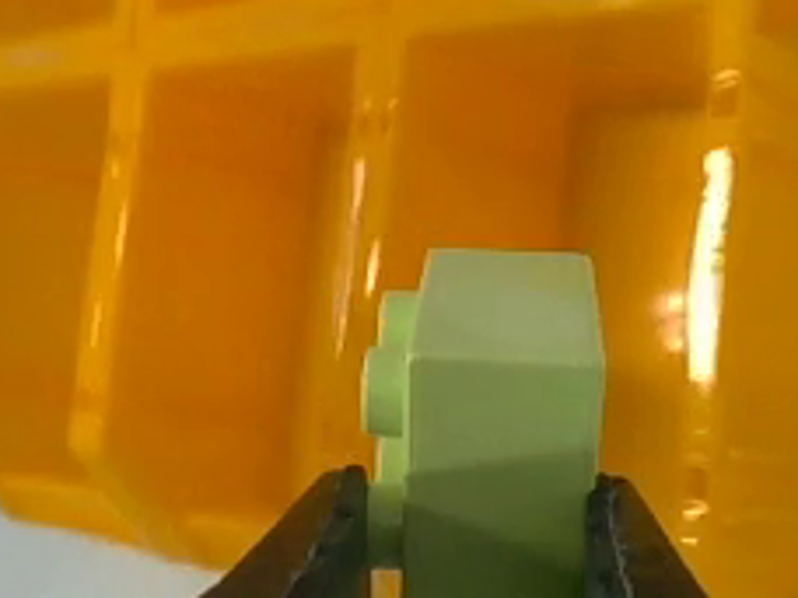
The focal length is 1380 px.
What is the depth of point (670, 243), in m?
0.414
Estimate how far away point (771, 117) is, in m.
0.325
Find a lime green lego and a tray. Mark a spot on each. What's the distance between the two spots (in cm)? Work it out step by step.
Lime green lego: pixel (502, 424), depth ≈ 13.1 cm
Tray: pixel (432, 33), depth ≈ 38.1 cm
Gap across the image ≈ 9.6 cm
Depth gap = 38.1 − 13.1 = 25.0 cm
Straight-line distance = √(gap across the image² + depth gap²) = √(9.6² + 25.0²) = 26.8 cm
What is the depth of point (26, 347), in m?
0.561
